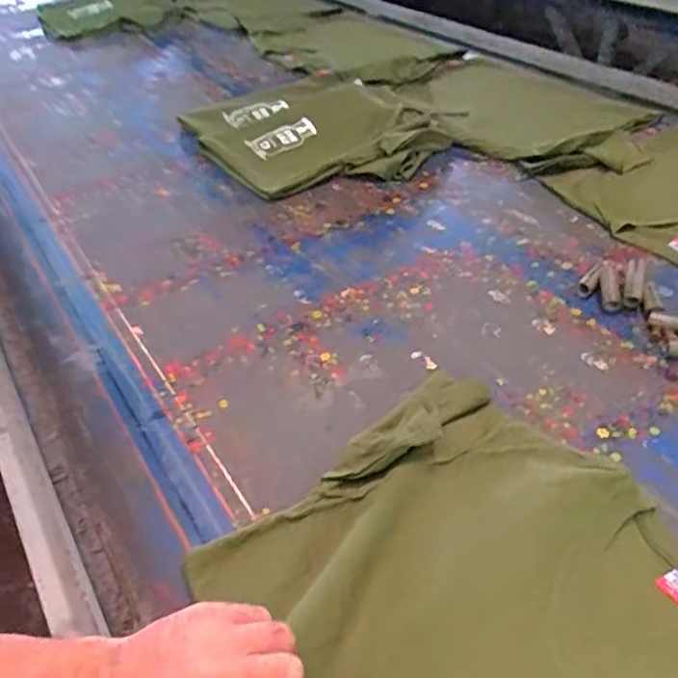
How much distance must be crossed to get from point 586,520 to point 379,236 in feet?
1.714

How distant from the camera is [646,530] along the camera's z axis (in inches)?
22.19

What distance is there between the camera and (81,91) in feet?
5.213

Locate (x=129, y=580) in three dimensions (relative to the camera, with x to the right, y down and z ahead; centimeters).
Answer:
(-19.2, 22.2, 61.0)

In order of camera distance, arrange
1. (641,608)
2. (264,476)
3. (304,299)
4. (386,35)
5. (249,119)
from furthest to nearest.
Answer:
(386,35) > (249,119) > (304,299) > (264,476) > (641,608)

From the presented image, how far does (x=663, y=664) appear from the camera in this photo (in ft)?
1.592

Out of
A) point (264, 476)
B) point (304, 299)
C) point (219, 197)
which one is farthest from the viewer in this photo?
point (219, 197)

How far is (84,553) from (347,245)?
1.704 feet

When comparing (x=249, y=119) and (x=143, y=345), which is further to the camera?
(x=249, y=119)

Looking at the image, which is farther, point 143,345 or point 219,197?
point 219,197

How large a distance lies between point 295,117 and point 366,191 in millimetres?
268

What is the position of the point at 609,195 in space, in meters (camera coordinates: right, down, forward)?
(0.402, -0.213, 0.990)

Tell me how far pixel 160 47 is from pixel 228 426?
1.150 metres

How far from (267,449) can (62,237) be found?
599mm

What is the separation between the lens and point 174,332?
827 millimetres

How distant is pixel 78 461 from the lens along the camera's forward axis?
2.286 ft

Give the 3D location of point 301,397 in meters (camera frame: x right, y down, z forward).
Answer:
(-0.040, 0.063, 0.717)

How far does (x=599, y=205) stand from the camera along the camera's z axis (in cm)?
97.6

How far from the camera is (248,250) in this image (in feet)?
3.091

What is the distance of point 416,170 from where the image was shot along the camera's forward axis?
1.069m

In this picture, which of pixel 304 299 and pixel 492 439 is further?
pixel 304 299

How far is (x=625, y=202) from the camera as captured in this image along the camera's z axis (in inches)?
38.75

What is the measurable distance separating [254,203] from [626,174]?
57.9 centimetres
